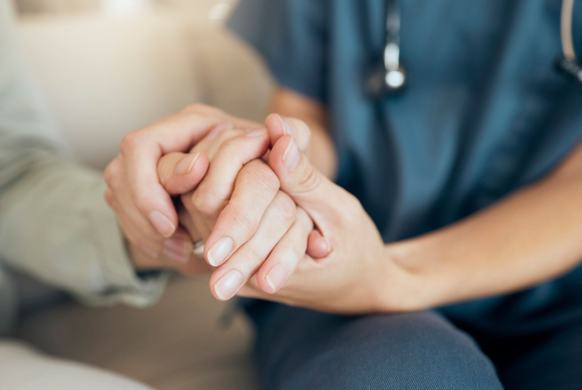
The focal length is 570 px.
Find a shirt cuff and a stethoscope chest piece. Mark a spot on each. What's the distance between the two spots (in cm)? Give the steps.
Shirt cuff: pixel (120, 266), depth ≈ 35.6 cm
Stethoscope chest piece: pixel (385, 81), depth ≈ 38.3 cm
Difference across the image ≈ 20.9 cm
Depth difference = 38.3 - 35.6 = 2.7 cm
Distance = √(difference across the image² + depth difference²) = √(20.9² + 2.7²) = 21.1 cm
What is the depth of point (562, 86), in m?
0.350
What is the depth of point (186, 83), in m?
0.540
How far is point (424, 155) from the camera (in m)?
0.388
